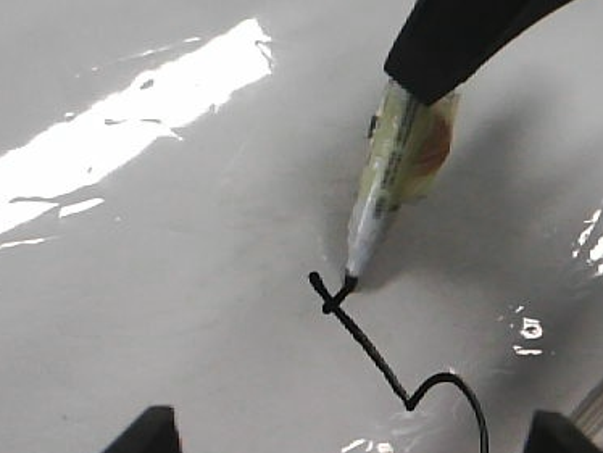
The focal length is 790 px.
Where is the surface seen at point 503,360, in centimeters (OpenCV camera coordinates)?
(7.6, 5.0, 29.4)

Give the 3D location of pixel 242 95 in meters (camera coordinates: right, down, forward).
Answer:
(-0.023, -0.051, 0.311)

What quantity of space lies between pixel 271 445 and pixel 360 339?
0.049 m

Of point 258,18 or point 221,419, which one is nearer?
point 221,419

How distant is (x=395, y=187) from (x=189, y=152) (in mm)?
77

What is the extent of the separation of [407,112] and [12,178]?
135 millimetres

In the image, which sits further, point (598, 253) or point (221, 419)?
point (598, 253)

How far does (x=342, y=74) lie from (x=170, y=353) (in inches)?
5.33

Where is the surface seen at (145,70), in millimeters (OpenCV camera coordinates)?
(-58, -59, 305)

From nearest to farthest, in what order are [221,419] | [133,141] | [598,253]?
[221,419], [133,141], [598,253]

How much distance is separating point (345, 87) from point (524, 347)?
125mm

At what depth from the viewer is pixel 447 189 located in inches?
12.52

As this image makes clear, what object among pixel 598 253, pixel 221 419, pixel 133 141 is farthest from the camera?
pixel 598 253

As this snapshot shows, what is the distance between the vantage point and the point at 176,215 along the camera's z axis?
285 mm

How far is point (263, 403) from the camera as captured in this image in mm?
265

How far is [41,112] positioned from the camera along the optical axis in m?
0.288

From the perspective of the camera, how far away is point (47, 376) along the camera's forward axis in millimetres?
253

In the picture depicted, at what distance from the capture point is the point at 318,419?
26.7 cm

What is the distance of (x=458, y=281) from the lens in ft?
0.993

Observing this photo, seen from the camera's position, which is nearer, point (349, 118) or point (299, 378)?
point (299, 378)

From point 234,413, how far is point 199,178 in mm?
86

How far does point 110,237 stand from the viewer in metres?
0.276

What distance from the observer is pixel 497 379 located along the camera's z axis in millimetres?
290
